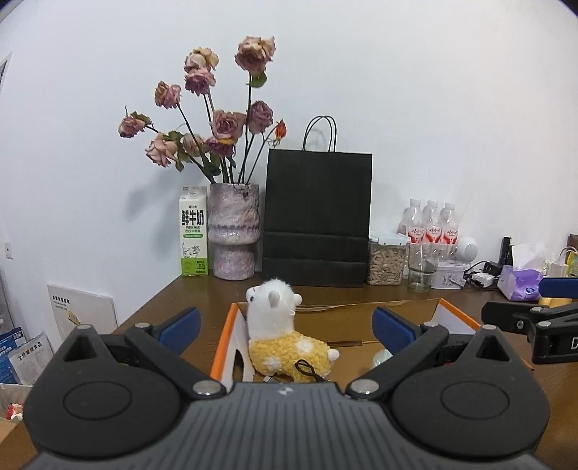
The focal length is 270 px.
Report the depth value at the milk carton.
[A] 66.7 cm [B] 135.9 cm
A
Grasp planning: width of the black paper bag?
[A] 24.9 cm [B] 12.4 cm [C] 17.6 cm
A
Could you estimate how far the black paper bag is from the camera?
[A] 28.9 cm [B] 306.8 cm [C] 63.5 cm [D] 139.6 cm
C
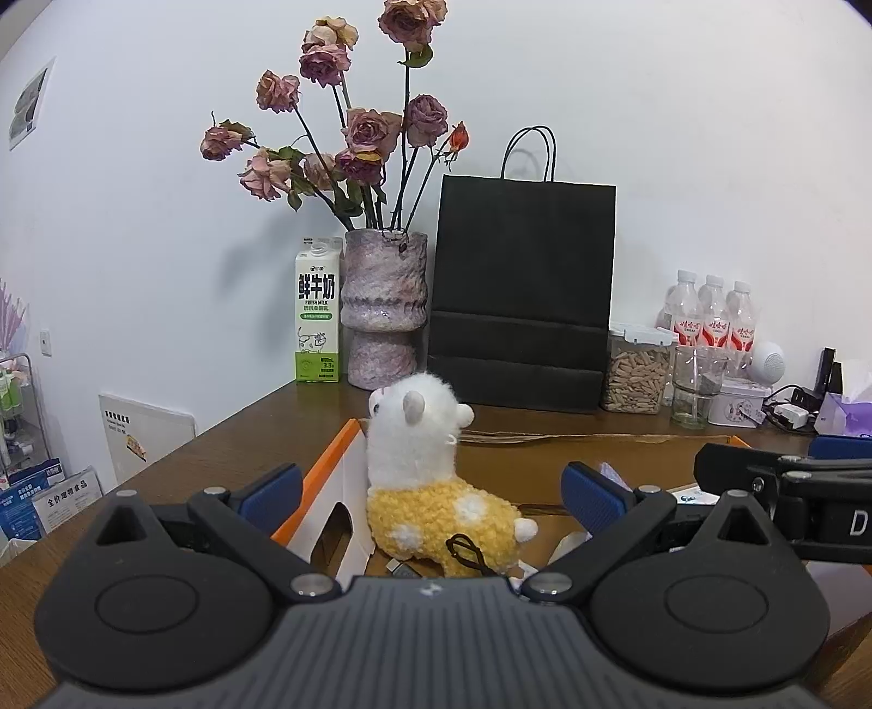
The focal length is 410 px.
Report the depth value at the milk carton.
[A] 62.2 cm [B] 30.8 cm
A
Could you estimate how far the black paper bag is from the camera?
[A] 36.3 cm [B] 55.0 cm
B
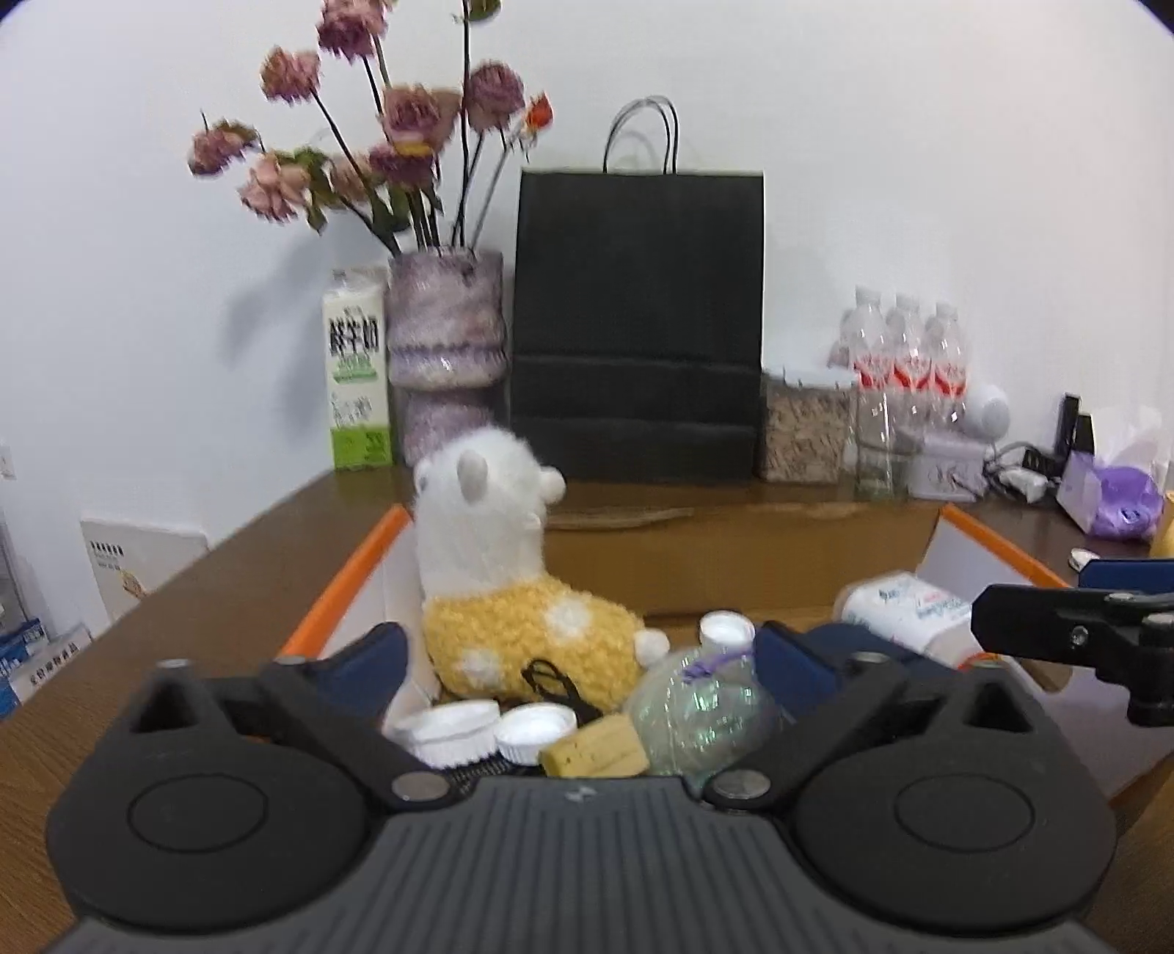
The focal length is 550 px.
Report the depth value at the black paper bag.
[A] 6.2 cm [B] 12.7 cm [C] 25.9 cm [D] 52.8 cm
D
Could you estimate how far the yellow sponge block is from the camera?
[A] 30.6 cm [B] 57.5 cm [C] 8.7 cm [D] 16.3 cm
D
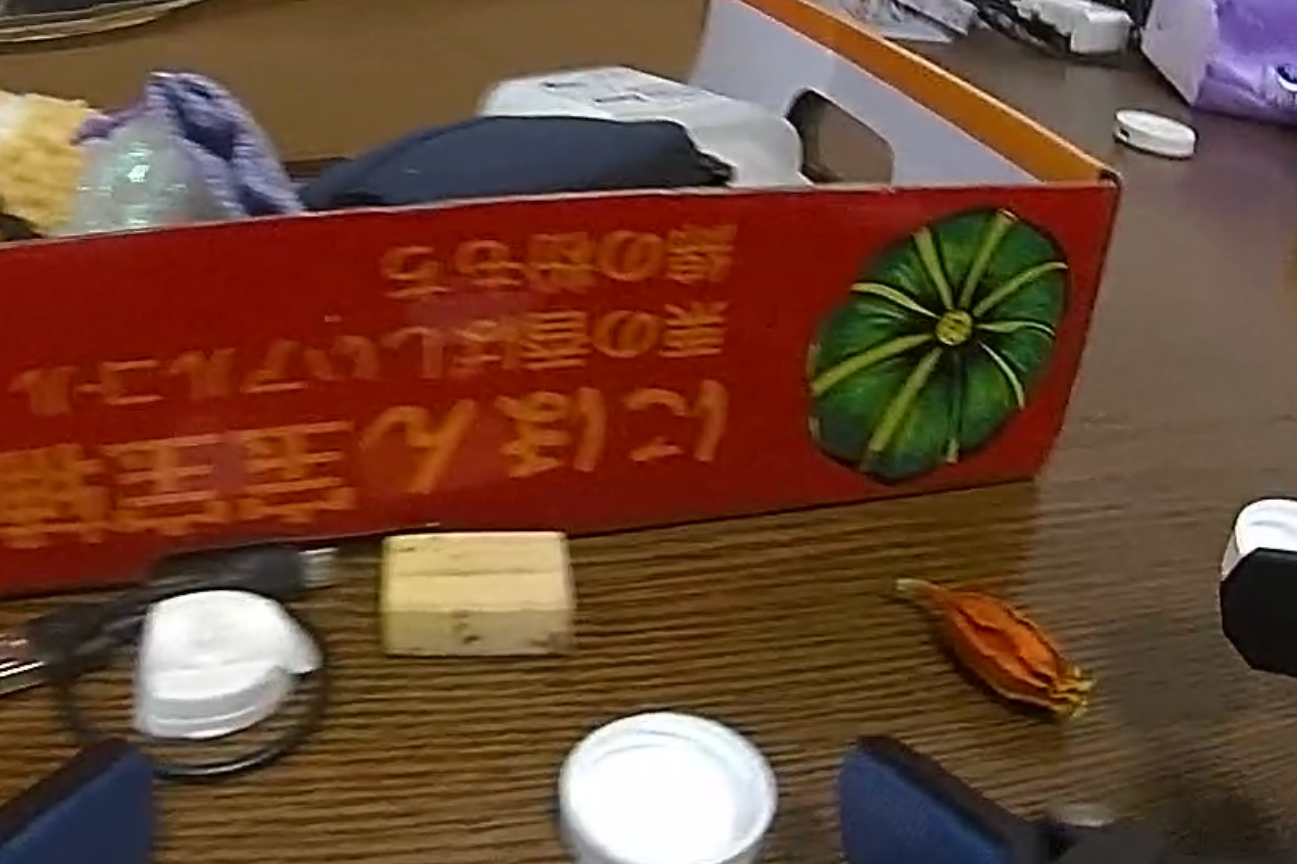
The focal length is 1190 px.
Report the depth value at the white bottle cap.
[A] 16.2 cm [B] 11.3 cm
A
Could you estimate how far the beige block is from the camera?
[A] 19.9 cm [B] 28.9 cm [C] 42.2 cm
A
